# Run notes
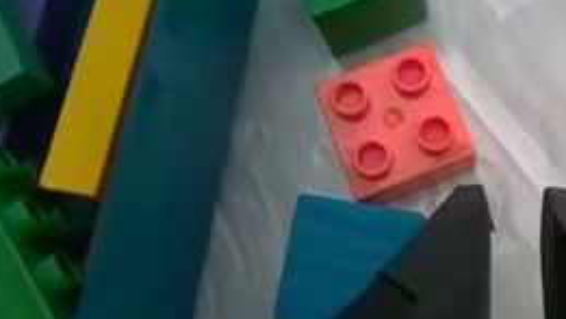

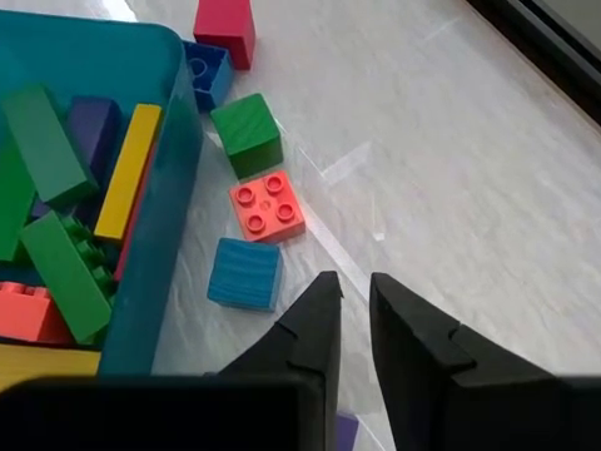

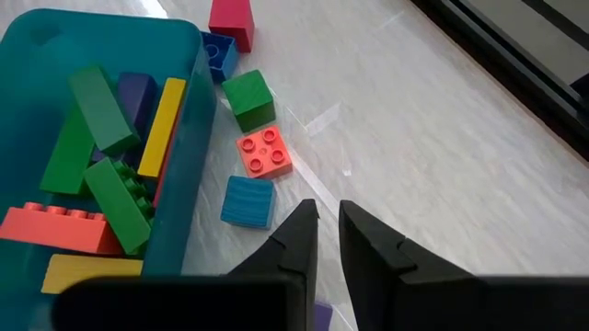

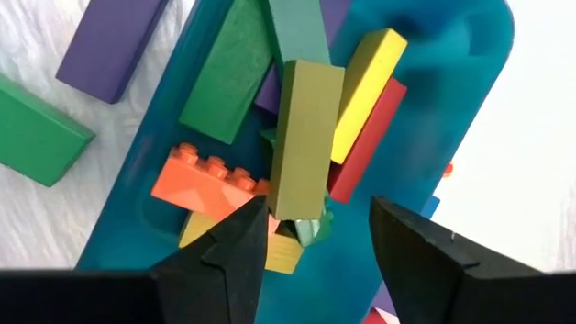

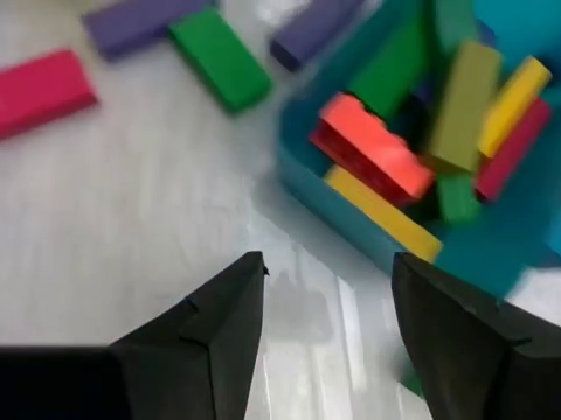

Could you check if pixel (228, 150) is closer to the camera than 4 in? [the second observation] No
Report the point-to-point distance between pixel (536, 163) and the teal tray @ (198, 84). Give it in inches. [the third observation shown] 10.2
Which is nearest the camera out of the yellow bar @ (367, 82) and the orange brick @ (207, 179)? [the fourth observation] orange brick
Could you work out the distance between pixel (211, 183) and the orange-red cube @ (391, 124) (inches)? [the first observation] 2.0
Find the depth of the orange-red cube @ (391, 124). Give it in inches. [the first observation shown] 7.0
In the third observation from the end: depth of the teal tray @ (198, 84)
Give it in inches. 7.6
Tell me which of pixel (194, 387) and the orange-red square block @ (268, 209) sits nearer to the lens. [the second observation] pixel (194, 387)
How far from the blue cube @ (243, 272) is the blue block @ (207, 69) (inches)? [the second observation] 4.8
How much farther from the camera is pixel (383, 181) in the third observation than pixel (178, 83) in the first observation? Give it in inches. 2.7
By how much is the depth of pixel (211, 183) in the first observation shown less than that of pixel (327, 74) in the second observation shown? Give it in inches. 2.7
